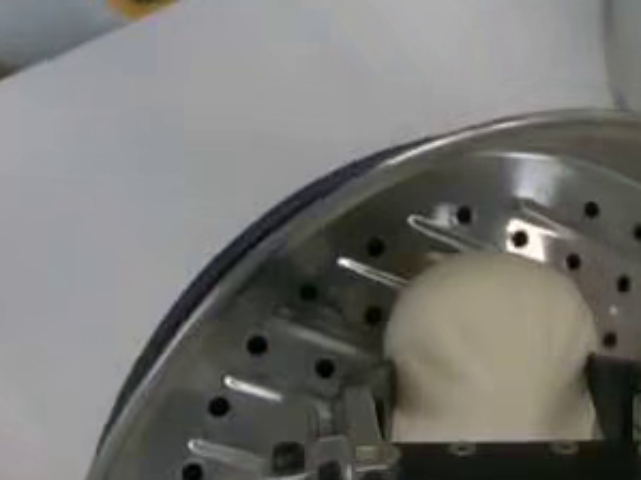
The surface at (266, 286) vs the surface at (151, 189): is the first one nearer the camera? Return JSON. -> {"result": true}
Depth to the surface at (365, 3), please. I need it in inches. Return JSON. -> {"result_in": 15.9}
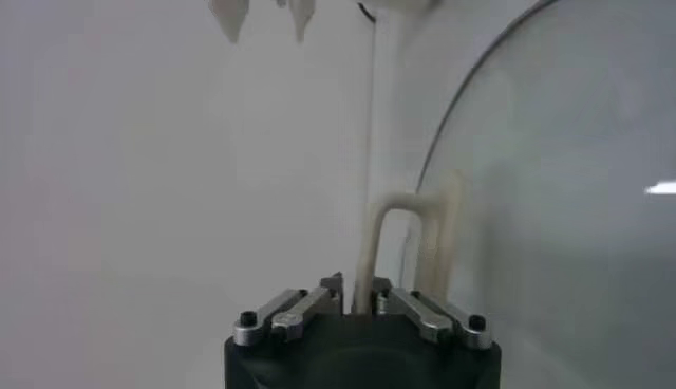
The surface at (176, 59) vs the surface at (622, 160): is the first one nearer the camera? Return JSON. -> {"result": false}
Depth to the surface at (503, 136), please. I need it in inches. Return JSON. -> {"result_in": 8.2}
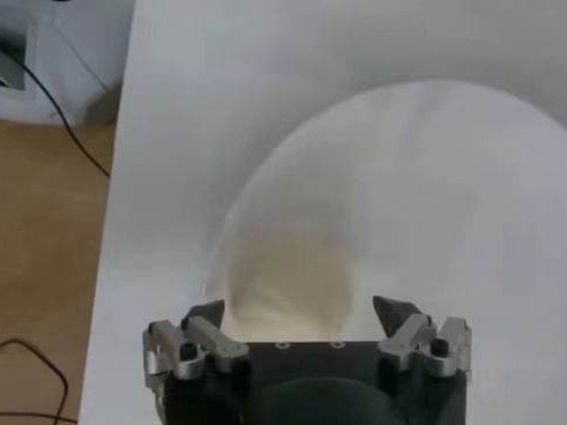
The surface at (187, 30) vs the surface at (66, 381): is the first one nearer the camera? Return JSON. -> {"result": true}
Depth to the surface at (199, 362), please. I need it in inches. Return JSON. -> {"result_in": 5.6}
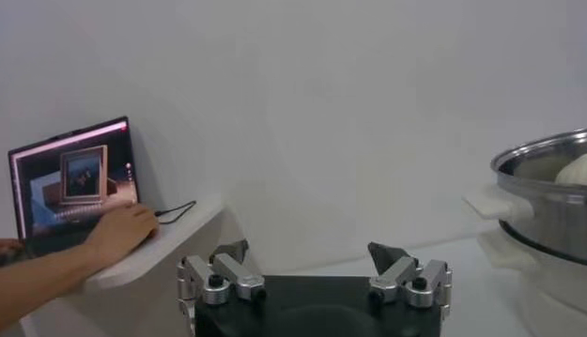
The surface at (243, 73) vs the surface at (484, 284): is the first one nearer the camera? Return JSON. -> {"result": false}
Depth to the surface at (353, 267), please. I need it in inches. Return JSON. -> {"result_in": 26.5}
